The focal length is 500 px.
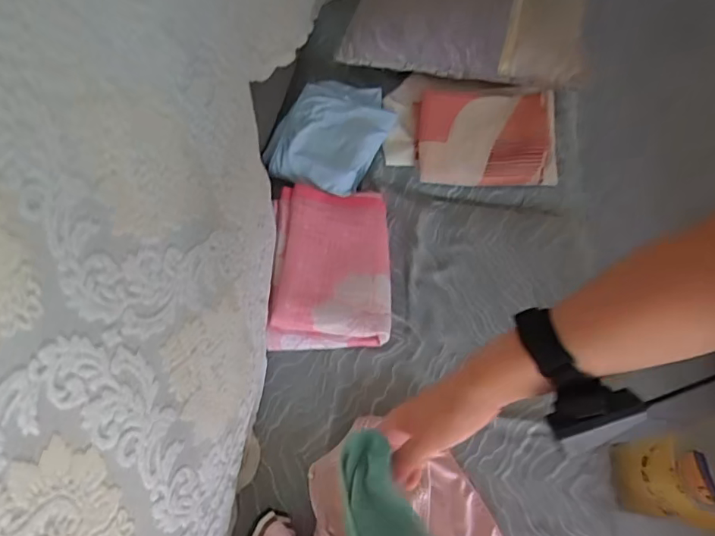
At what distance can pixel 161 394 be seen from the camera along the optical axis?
0.518 metres

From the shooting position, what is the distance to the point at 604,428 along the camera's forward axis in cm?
39.5

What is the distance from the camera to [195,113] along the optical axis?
62.1 centimetres

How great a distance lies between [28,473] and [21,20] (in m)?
0.387

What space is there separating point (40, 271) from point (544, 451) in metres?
0.683

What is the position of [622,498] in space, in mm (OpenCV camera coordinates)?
(420, 367, 827)

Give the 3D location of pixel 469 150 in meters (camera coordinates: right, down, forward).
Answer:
(0.204, -0.216, 0.933)

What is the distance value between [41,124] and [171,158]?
16.0cm

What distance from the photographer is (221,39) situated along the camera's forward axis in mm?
665

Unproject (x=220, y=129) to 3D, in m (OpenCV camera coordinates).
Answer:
(-0.186, -0.187, 0.667)

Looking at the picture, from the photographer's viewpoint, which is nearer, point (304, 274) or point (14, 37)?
point (14, 37)

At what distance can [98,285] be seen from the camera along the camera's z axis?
470 millimetres

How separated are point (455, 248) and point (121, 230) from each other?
56.2 centimetres

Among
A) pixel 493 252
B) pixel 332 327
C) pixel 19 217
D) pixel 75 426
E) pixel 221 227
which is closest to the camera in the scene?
pixel 19 217

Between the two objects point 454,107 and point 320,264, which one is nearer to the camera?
point 320,264

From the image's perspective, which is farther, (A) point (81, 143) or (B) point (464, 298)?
(B) point (464, 298)

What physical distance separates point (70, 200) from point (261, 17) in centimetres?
51.8

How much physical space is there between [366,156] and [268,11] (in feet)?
0.973

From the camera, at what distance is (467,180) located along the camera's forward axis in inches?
36.42

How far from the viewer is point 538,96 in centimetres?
94.2

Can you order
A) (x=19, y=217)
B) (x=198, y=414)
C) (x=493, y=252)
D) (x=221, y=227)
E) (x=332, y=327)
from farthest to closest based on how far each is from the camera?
(x=493, y=252)
(x=332, y=327)
(x=221, y=227)
(x=198, y=414)
(x=19, y=217)

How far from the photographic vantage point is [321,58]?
3.380 ft

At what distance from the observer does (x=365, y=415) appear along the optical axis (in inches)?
29.87
